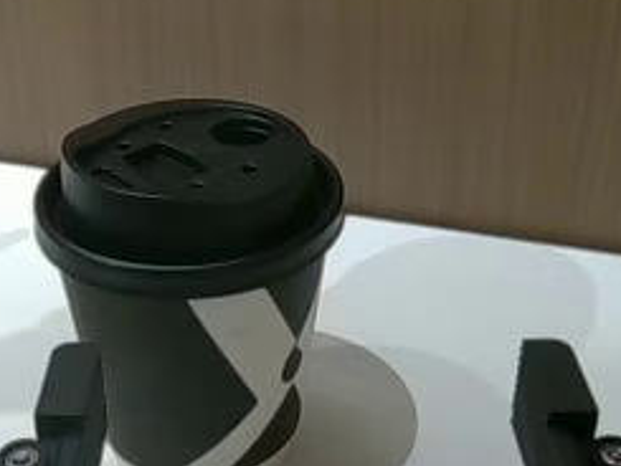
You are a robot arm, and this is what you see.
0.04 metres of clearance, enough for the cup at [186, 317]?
no

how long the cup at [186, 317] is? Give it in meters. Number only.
0.115

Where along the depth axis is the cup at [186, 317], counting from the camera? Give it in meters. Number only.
0.264

